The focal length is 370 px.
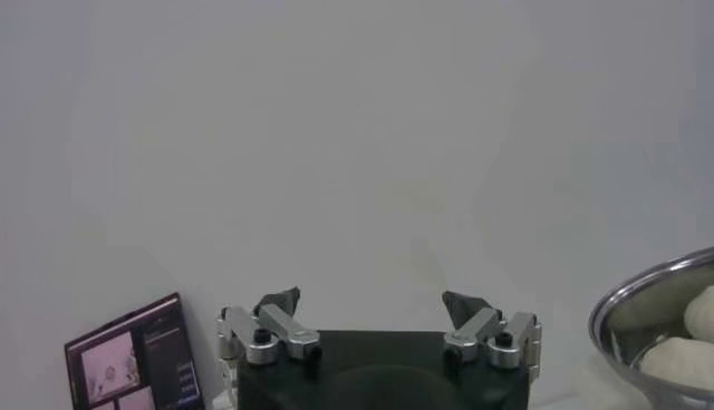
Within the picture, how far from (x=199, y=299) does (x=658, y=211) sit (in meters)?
0.880

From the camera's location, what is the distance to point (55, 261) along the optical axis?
89.2cm

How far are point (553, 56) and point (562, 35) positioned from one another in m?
0.036

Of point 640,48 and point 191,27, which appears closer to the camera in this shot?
point 640,48

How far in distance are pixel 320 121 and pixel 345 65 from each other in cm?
11.7

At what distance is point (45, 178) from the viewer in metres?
0.888

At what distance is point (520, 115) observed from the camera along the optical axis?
0.625m

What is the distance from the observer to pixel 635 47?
0.574 meters

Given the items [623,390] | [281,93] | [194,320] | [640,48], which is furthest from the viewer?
[194,320]

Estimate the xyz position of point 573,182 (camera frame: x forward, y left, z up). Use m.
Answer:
(0.609, -0.360, 0.041)

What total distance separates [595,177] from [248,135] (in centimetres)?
64.6

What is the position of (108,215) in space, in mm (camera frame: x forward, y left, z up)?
(852, 585, -21)

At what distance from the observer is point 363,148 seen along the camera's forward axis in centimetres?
69.9

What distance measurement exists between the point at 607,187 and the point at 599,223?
60mm

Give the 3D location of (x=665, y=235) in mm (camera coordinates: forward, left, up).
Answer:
(576, -487, -46)

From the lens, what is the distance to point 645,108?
1.887ft

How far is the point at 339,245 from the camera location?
0.719 meters

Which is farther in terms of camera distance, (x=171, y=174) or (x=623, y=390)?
(x=171, y=174)

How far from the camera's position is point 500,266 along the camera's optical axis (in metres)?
0.646

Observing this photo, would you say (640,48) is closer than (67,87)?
Yes

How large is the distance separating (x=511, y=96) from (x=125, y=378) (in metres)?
0.988

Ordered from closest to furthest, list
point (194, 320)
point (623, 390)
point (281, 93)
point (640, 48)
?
point (623, 390), point (640, 48), point (281, 93), point (194, 320)

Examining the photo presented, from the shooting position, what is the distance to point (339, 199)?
2.347 feet
